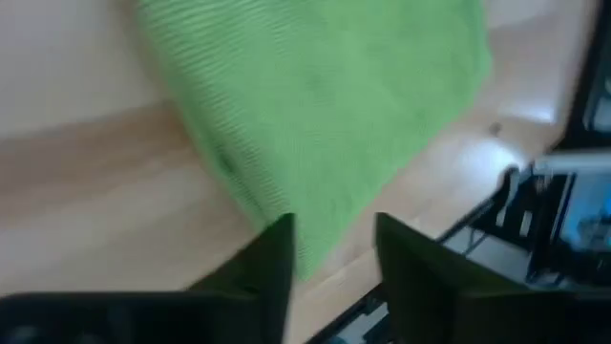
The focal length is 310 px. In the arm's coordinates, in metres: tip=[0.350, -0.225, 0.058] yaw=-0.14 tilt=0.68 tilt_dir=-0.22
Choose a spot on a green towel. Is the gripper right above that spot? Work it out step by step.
Green towel: pixel (321, 84)
Going straight down, the gripper lands at: (256, 180)
Offset right in the picture ≈ 0.042 m
Offset up in the picture ≈ 0.041 m
Picture right, in the arm's axes = (cos(yaw), sin(yaw)) = (cos(-0.14), sin(-0.14)) = (0.990, -0.140)
Picture up, in the arm's axes = (-sin(yaw), cos(yaw)) = (0.140, 0.990)
Move = offset right × picture right + offset up × picture up = 0.042 × (0.990, -0.140) + 0.041 × (0.140, 0.990) = (0.047, 0.035) m
Target = tip + move = (0.350, -0.225) + (0.047, 0.035) = (0.397, -0.190) m
Distance to move = √(0.047² + 0.035²) = 0.059 m
Lined up (within 0.02 m)? 0.059 ≥ 0.02, so no
